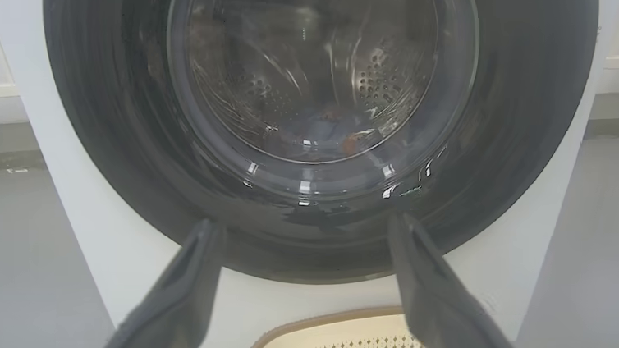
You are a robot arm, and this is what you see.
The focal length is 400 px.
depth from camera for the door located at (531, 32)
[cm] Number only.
35.6
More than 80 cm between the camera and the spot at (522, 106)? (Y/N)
N
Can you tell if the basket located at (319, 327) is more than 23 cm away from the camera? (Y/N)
Y
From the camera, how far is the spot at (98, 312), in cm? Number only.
72.4
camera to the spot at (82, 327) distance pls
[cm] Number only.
70.1
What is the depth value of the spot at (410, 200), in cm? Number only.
44.0
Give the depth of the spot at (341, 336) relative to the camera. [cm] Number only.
52.9
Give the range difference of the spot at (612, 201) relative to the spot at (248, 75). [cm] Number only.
56.5
